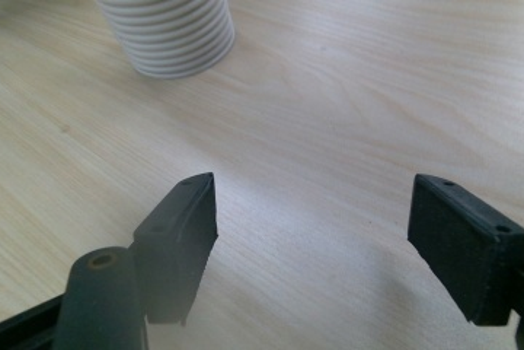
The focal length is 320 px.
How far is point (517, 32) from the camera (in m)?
0.188
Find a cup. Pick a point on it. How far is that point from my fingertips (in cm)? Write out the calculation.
Where the fingertips would meet: pixel (309, 193), depth ≈ 11.2 cm
Cup: pixel (175, 32), depth ≈ 17.1 cm
Ahead = object depth - fingertip depth = 17.1 - 11.2 = 5.9 cm
Right of the fingertips ≈ -6.8 cm
Down from the fingertips ≈ -8.4 cm
Total distance = sqrt(ahead^2 + right^2 + down^2) = sqrt(5.9^2 + (-6.8)^2 + (-8.4)^2) = 12.3 cm
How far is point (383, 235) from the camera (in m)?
0.130
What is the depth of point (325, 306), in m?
0.118
